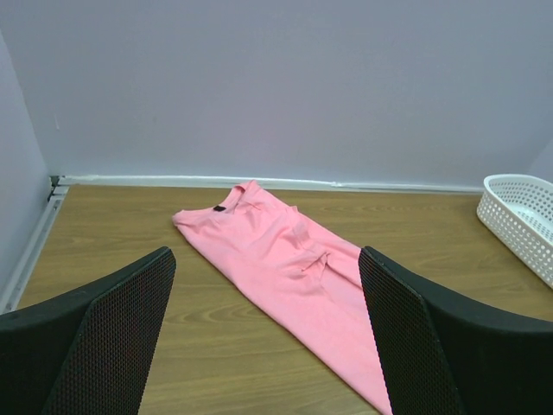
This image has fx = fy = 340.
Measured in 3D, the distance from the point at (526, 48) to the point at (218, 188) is 708 mm.
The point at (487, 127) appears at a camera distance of 812 mm.
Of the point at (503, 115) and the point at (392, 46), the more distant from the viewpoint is the point at (503, 115).
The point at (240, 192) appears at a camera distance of 729 mm.
